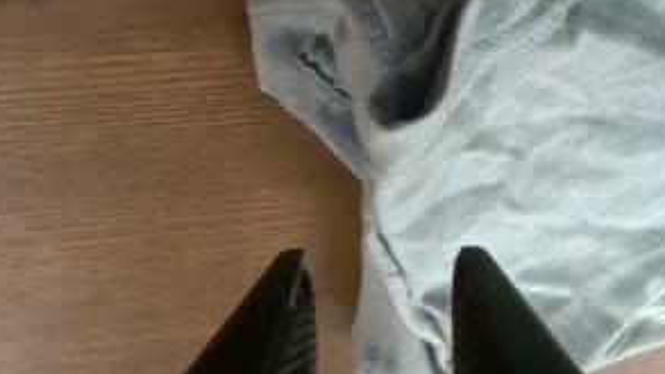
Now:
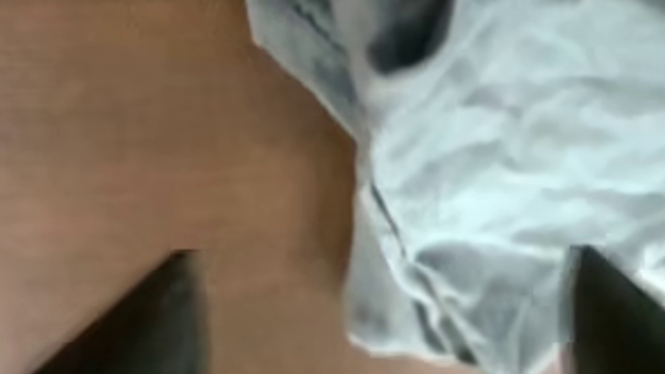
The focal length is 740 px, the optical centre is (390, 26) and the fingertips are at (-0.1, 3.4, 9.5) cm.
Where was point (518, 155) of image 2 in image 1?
[521, 195]
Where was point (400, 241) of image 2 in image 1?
[407, 283]
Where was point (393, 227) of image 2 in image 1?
[400, 270]
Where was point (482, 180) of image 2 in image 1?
[486, 221]
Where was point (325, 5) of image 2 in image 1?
[329, 54]
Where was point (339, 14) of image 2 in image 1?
[342, 64]
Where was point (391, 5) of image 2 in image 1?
[392, 57]
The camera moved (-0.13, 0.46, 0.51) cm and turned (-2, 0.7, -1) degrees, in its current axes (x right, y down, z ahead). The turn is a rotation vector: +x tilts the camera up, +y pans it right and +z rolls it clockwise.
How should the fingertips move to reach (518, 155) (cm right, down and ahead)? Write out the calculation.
In image 1: (521, 195)
Lens distortion: small
Corrected for the turn = (521, 195) rotated by (2, -0.7, 1) degrees = (508, 170)
Parallax in y = 170 - 155 = 15 px
Pixels from centre = 170 - 26 = 144 px
Depth = (focal length * move down - pixels from centre * move ahead) / parallax = (740 * 0.46 - 144 * 0.51) / 15 = (340.4 - 73.44) / 15 = 266.96 / 15 = 17.8 cm
Right of the camera = (x - centre x) * depth / focal length = (518 - 390) * 17.8 / 740 = 3.1 cm
Down from the camera = (y - centre y) * depth / focal length = (155 - 26) * 17.8 / 740 = 3.1 cm
Offset = (right, down, depth) - fingertips = (3.1, 3.1, 17.8) - (-0.1, 3.4, 9.5) = (3.2, -0.3, 8.3) cm
Would closing now pinch that exact spot? no
